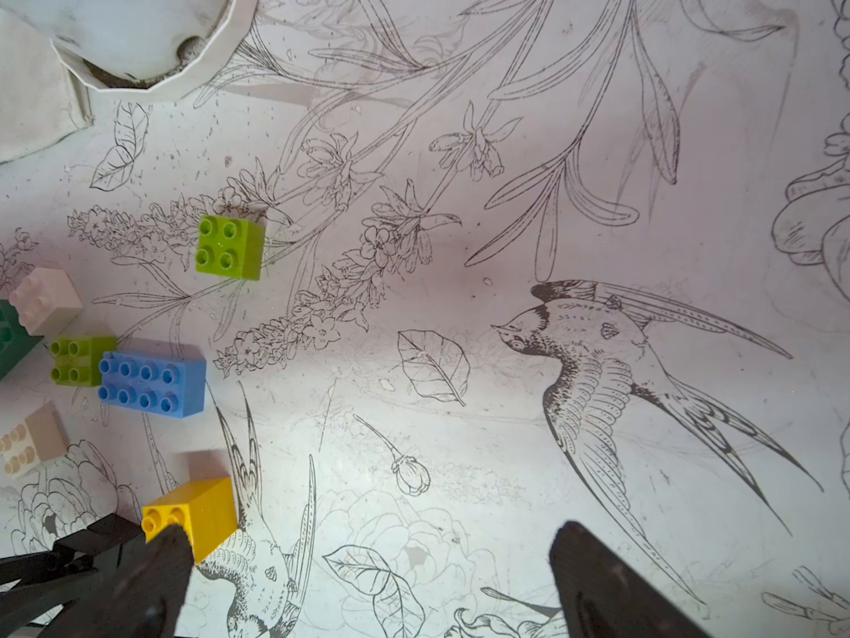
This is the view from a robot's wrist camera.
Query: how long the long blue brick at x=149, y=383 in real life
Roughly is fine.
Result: 3 inches
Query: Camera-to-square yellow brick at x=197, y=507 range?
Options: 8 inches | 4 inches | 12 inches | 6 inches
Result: 8 inches
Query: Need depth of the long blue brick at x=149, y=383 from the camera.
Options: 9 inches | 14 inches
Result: 9 inches
